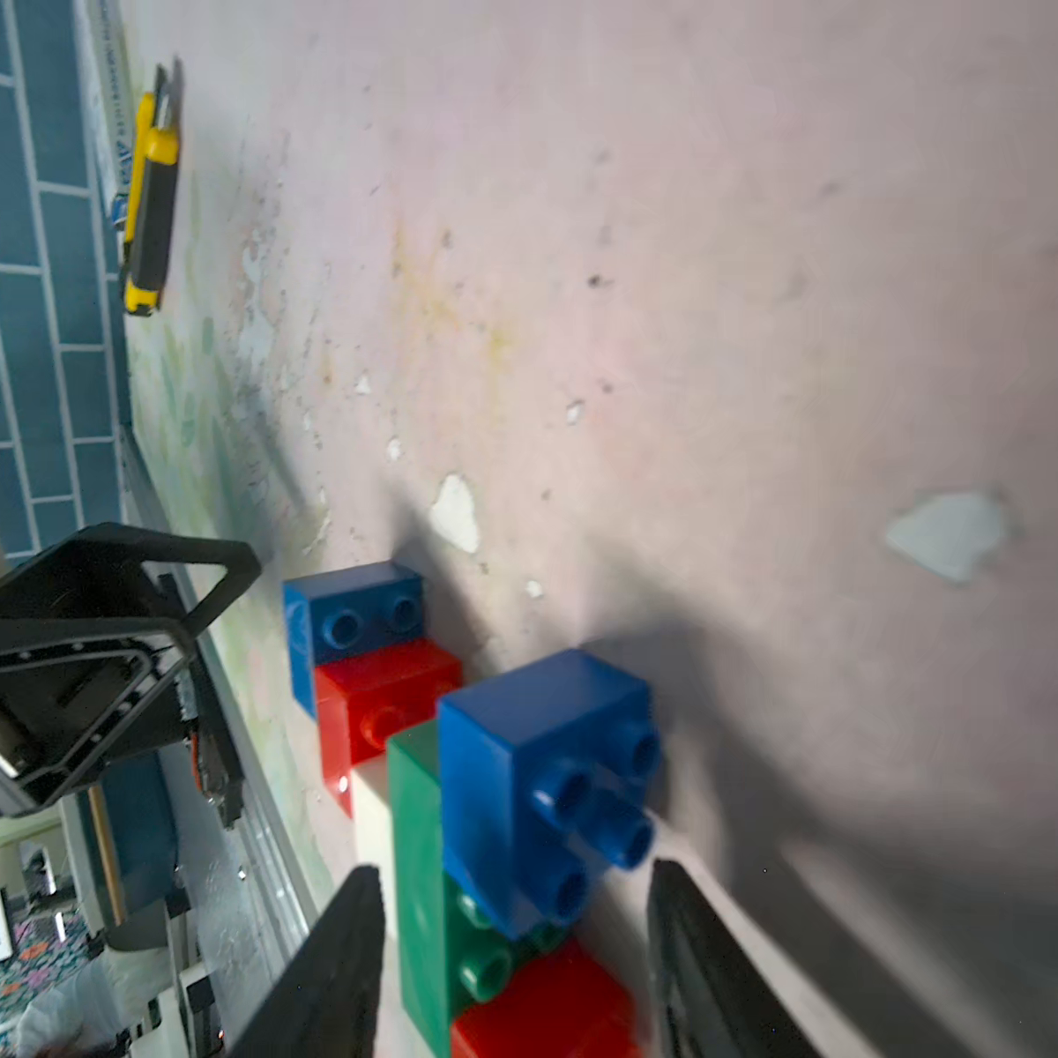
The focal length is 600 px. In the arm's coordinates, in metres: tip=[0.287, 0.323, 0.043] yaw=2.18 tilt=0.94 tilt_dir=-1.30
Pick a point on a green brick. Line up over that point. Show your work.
Green brick: at (415, 869)
Spot straight below the gripper: (500, 885)
Offset right in the image ≈ -0.025 m
Offset up in the image ≈ -0.012 m (measured in the arm's xy plane; from this camera angle, the point appears above the landing spot)
Image right, in the arm's axes = (cos(yaw), sin(yaw)) = (cos(2.18), sin(2.18)) = (-0.572, 0.820)
Image up, in the arm's axes = (-sin(yaw), cos(yaw)) = (-0.820, -0.572)
Move = offset right × image right + offset up × image up = -0.025 × (-0.572, 0.820) + (-0.012) × (-0.820, -0.572) = (0.024, -0.014) m
Goal = tip + move = (0.287, 0.323) + (0.024, -0.014) = (0.311, 0.309) m
Distance to move = √(0.024² + (-0.014)²) = 0.028 m
Lined up already (within 0.02 m)? 0.028 ≥ 0.02, so no
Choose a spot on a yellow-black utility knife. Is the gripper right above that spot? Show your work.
Yellow-black utility knife: at (152, 203)
Spot straight below the gripper: (500, 885)
Offset right in the image ≈ -0.303 m
Offset up in the image ≈ 0.170 m
Image right, in the arm's axes = (cos(yaw), sin(yaw)) = (cos(2.18), sin(2.18)) = (-0.572, 0.820)
Image up, in the arm's axes = (-sin(yaw), cos(yaw)) = (-0.820, -0.572)
Move = offset right × image right + offset up × image up = -0.303 × (-0.572, 0.820) + 0.170 × (-0.820, -0.572) = (0.034, -0.346) m
Goal = tip + move = (0.287, 0.323) + (0.034, -0.346) = (0.321, -0.023) m
Distance to move = √(0.034² + (-0.346)²) = 0.348 m
Lined up (within 0.02 m)? 0.348 ≥ 0.02, so no
